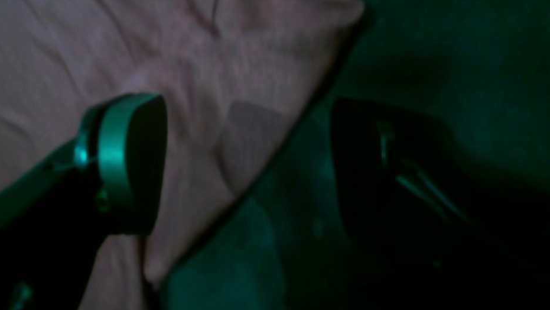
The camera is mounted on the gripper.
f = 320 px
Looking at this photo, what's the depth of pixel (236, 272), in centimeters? It's 14.6 cm away.
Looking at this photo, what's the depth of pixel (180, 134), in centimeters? It's 15.2 cm away.
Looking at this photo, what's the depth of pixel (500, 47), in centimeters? It's 8.9 cm away.
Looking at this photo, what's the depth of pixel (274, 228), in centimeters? It's 13.2 cm away.
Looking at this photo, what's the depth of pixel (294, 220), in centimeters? It's 12.7 cm away.
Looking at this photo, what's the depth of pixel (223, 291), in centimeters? It's 15.1 cm away.
